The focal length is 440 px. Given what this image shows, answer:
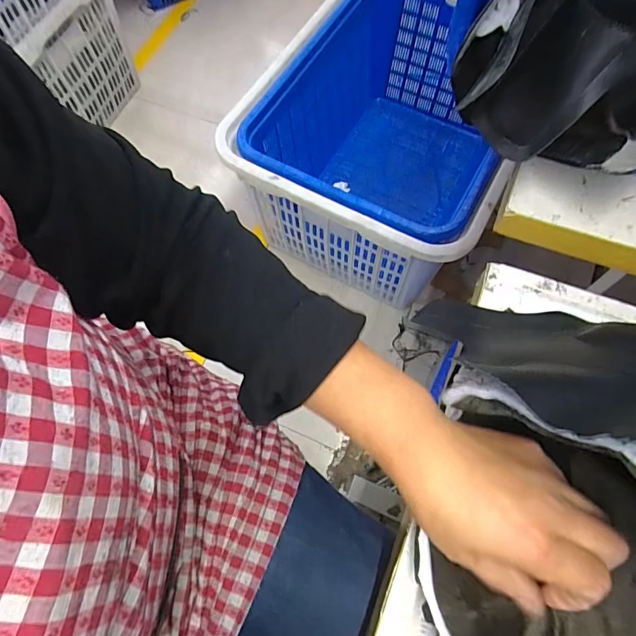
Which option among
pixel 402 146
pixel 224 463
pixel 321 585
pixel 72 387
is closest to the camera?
pixel 72 387

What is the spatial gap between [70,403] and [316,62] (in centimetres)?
114.8

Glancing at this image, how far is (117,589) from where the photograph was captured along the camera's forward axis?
0.690ft

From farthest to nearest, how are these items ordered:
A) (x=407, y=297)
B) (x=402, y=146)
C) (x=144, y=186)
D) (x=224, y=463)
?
(x=402, y=146) → (x=407, y=297) → (x=224, y=463) → (x=144, y=186)

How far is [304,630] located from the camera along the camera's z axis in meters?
0.369

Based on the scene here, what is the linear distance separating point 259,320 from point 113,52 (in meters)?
1.459

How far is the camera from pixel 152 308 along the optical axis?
0.300 metres

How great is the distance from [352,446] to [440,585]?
78.2cm

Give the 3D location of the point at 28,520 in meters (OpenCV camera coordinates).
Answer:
(-0.109, 0.076, 0.161)

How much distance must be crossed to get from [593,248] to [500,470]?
0.282m

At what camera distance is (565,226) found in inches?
16.84

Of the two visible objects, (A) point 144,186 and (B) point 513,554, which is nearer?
(B) point 513,554

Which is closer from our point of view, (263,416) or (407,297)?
(263,416)

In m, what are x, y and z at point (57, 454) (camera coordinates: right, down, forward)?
(-0.104, 0.054, 0.171)

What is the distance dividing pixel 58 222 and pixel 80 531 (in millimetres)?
135

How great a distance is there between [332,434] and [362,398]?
81.5 centimetres

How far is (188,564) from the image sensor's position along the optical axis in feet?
1.186

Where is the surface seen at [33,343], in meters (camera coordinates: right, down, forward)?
(-0.125, 0.011, 0.189)

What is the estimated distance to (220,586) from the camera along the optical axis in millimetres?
378

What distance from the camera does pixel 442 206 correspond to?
53.26 inches

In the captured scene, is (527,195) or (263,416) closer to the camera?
(263,416)

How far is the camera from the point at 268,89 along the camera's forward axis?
974 mm

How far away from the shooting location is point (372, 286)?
1126 millimetres
